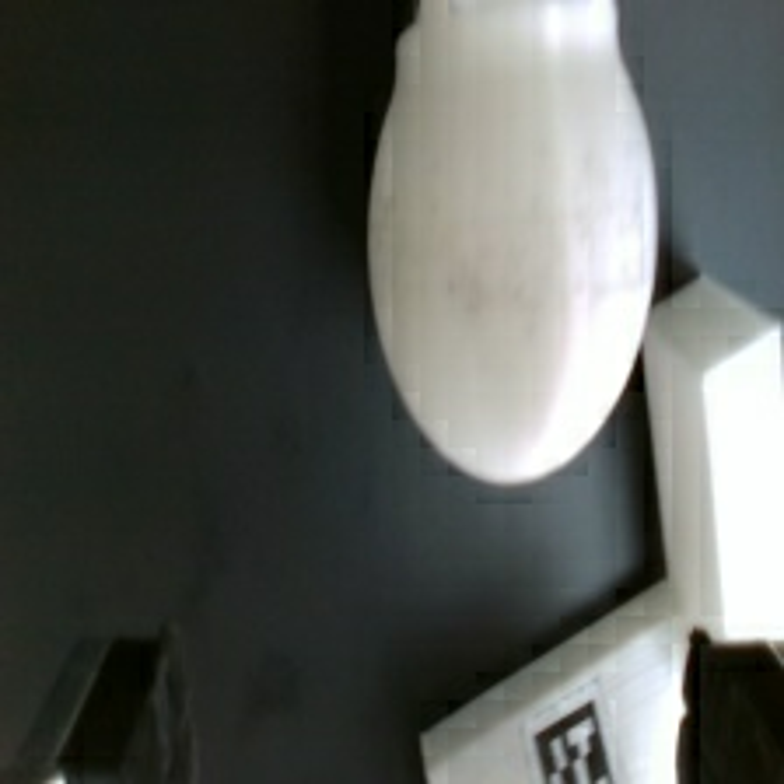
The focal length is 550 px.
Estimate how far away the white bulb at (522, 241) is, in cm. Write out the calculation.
Real span ~ 5.3 cm
Edges: (372, 241), (652, 241)
Span in pixels = 652 - 372 = 280 px
Distance = focal length * real span / span in pixels = 550 * 5.3 / 280 = 10.4 cm
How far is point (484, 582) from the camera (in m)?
0.17
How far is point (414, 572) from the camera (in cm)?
17.1
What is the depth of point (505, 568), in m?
0.17
